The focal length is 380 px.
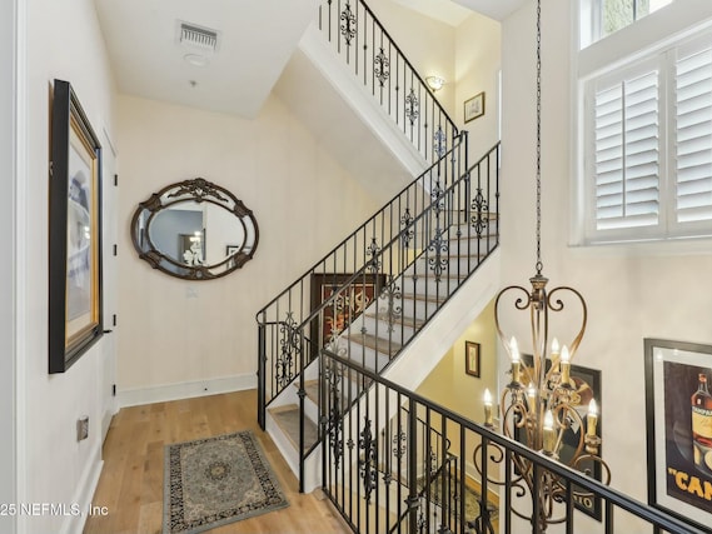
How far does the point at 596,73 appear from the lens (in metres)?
2.22

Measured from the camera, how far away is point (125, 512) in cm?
234

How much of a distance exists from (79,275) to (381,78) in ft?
11.4

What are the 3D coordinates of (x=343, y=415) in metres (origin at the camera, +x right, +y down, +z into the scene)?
(-0.07, 0.93, 2.38)

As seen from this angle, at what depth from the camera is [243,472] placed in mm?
2769

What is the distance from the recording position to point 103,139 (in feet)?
10.2

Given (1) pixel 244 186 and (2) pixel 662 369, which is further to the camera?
(1) pixel 244 186

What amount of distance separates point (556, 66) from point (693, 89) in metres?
0.87

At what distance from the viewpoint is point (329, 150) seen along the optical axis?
5.04 metres

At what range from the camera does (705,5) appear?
67.2 inches

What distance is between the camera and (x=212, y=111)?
14.9 ft

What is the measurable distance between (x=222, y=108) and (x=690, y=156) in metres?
4.32

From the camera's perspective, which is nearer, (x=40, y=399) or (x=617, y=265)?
(x=40, y=399)

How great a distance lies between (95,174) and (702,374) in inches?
142

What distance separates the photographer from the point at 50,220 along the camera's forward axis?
1.62 metres

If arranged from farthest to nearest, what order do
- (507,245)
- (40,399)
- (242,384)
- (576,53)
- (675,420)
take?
(242,384) > (507,245) > (576,53) > (675,420) > (40,399)

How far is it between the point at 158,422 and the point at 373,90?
415cm

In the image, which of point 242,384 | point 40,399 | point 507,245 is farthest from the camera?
point 242,384

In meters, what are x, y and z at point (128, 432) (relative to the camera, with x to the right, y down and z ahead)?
(-2.02, 1.47, 3.46)

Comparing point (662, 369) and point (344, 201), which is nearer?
point (662, 369)

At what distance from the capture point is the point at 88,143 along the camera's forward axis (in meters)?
2.26

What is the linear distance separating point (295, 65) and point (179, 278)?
264 cm

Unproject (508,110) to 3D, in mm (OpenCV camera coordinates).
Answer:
(1167, -1191, 2841)
